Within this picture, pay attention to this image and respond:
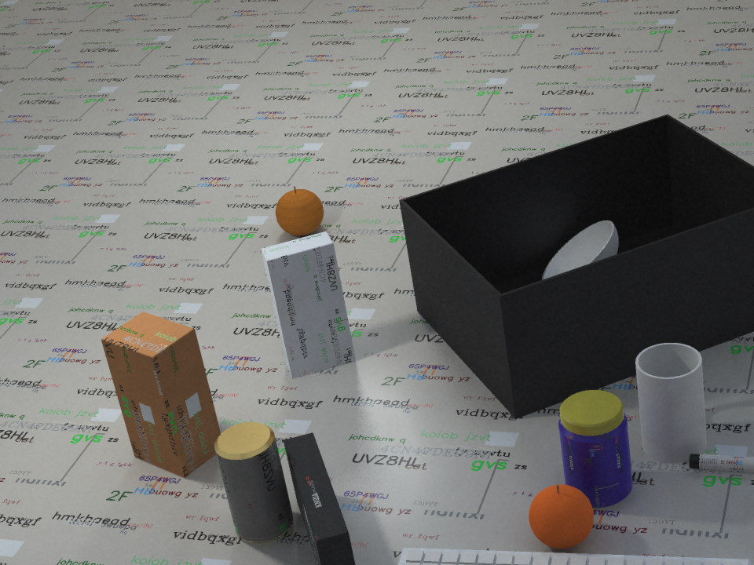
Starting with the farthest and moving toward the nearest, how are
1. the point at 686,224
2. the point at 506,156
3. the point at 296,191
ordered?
the point at 506,156 → the point at 296,191 → the point at 686,224

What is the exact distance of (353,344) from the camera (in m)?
2.005

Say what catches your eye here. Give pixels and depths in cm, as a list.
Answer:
- box [309,304]: 191.2 cm
- can [254,482]: 163.0 cm

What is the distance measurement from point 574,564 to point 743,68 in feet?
4.270

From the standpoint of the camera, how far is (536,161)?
6.626 feet

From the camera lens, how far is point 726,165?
195.8cm

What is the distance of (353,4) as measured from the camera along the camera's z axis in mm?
3178

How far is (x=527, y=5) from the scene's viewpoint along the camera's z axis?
3.010 meters

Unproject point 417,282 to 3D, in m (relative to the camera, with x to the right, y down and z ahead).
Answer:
(0.053, 0.001, 2.011)

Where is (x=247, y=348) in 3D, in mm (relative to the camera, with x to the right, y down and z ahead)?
(-174, 88, 2040)

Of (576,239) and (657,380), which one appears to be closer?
(657,380)

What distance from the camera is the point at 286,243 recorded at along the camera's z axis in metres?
1.901

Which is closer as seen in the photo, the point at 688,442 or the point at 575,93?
the point at 688,442

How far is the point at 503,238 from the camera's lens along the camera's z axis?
6.730 feet

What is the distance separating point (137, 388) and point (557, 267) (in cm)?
61.8

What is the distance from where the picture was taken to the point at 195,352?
1769mm

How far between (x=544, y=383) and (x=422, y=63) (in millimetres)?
1163

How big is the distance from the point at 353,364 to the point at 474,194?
0.277 meters
